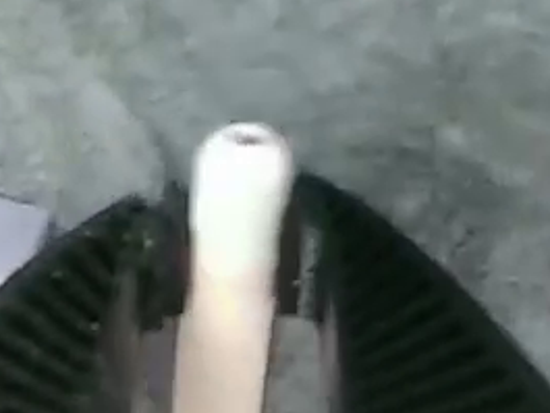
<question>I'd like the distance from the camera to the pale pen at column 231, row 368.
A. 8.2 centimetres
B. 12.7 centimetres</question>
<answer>B. 12.7 centimetres</answer>
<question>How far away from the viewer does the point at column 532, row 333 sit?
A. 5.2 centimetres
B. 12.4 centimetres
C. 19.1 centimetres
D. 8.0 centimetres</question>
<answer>B. 12.4 centimetres</answer>
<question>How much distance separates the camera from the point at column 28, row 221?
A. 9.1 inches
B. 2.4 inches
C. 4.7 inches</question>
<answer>C. 4.7 inches</answer>
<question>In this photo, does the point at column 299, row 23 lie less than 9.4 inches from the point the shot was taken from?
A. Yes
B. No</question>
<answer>A. Yes</answer>
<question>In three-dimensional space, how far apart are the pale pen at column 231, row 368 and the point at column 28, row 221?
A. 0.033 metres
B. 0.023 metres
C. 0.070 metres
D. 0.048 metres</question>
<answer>A. 0.033 metres</answer>
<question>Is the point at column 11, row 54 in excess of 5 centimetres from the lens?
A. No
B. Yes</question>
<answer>B. Yes</answer>
